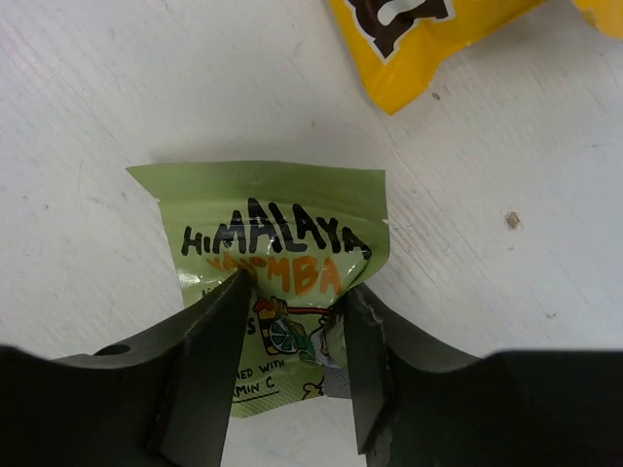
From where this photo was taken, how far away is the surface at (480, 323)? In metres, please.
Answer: About 0.15 metres.
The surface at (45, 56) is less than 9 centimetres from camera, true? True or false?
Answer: False
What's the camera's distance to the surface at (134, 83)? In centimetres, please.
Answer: Looks like 14 centimetres.
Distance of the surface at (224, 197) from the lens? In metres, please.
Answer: Looks like 0.13 metres.
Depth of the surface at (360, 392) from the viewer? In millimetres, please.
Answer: Somewhere near 106 millimetres.
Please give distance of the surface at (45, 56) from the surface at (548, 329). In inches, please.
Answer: 9 inches
